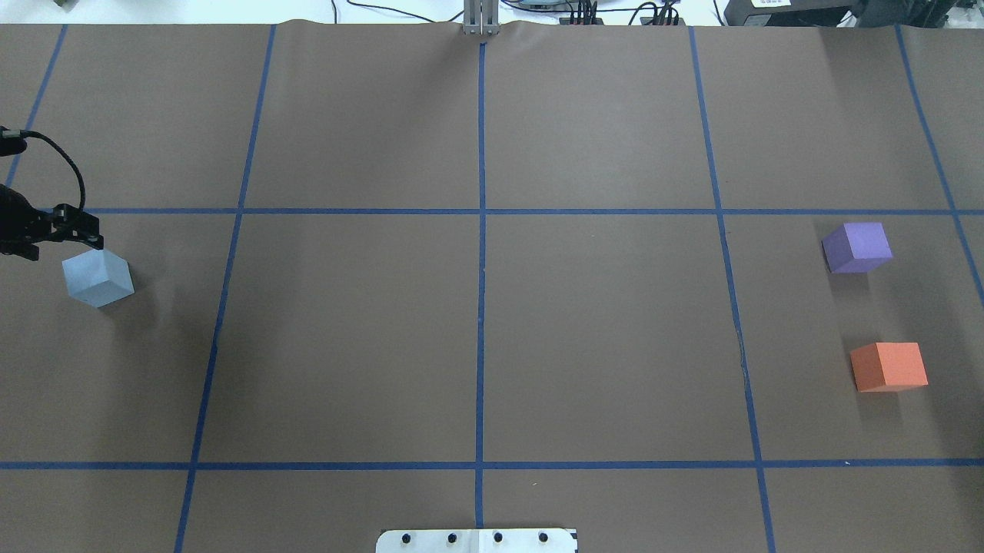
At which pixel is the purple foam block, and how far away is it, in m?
(851, 248), 0.825 m
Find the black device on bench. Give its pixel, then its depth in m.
(829, 13), 1.133 m
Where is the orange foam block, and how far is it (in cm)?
(879, 366), 76.1 cm
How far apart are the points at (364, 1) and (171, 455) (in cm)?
99.7
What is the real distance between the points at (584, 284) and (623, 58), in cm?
47.3
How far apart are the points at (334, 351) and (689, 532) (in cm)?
57.2
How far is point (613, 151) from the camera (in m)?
0.945
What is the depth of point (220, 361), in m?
0.804
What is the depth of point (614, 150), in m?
0.946
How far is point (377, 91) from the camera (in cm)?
98.3
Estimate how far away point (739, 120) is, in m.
0.972
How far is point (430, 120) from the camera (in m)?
0.967
